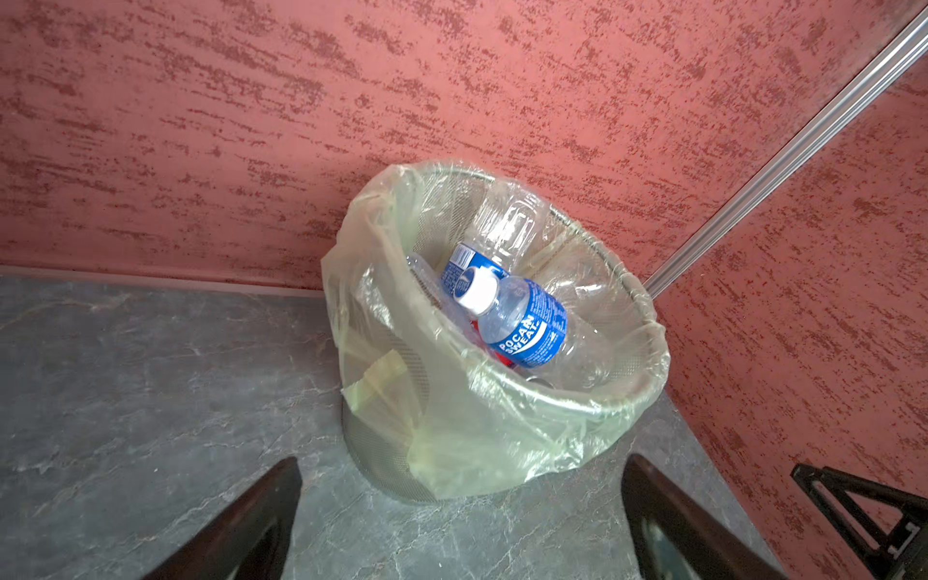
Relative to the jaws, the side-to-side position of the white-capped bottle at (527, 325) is 5 cm to the right.
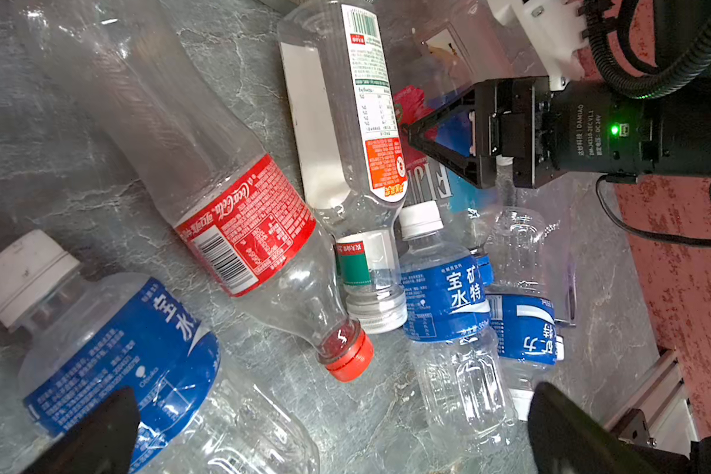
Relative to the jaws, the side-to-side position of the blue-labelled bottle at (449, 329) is 8 cm to the right.
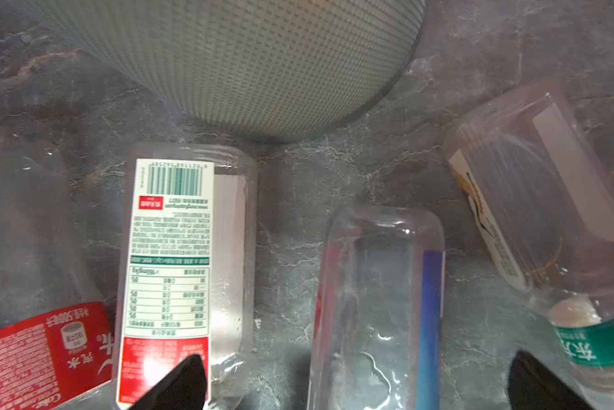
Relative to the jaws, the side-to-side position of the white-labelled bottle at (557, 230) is 10 cm to the right.
